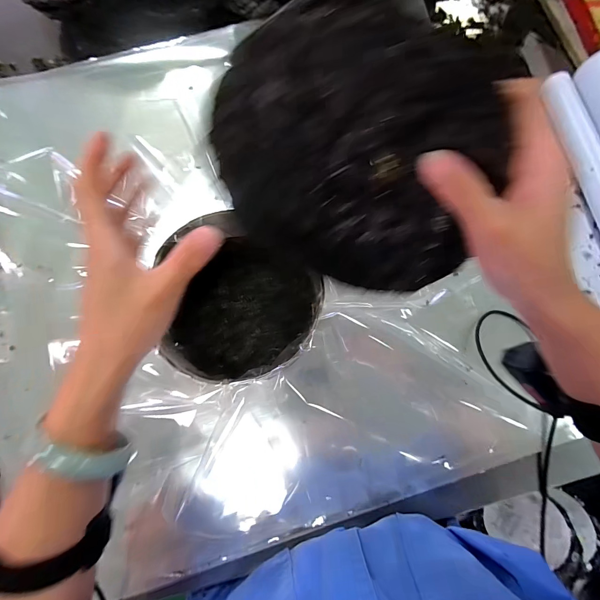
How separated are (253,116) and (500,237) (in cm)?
16.5

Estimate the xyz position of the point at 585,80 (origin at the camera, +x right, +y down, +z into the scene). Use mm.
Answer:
(431, -332, 498)

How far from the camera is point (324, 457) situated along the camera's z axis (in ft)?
1.409

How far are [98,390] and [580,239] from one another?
638 mm

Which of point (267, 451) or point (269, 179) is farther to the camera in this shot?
point (267, 451)

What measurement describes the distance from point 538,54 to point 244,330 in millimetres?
685

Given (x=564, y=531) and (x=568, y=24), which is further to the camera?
(x=564, y=531)

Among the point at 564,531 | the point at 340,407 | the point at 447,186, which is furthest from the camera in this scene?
the point at 564,531

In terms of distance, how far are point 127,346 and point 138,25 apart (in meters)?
0.583

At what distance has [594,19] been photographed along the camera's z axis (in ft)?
1.723

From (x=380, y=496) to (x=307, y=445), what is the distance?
0.338 feet

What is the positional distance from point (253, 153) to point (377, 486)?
15.72 inches

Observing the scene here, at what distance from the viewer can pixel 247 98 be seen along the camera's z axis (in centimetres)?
20.2

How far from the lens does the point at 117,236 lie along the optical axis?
0.729 feet

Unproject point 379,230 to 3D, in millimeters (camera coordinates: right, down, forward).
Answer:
(58, -51, 245)

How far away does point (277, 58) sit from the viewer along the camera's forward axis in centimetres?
18.2

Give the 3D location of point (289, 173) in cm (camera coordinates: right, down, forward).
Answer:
(-0.7, -9.1, 23.8)

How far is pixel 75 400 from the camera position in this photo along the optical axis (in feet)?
0.696

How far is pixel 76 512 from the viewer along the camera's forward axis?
0.236m

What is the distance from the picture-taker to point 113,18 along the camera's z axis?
0.503 metres

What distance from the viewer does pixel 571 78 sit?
507 mm

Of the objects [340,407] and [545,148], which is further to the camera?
[340,407]

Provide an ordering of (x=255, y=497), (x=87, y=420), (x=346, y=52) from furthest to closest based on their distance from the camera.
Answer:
(x=255, y=497), (x=87, y=420), (x=346, y=52)
